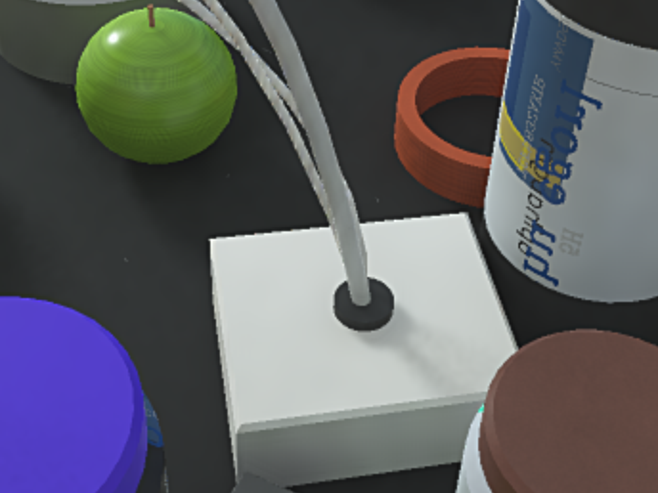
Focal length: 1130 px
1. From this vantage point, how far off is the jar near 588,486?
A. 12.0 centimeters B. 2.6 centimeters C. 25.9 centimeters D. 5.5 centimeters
C
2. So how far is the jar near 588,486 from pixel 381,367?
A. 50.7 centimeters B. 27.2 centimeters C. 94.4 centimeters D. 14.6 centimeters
D
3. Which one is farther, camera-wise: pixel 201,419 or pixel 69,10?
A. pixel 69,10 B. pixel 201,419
A
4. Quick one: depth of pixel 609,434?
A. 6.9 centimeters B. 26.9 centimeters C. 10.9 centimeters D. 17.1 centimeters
B
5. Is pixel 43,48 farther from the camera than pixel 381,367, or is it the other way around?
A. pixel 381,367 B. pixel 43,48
B
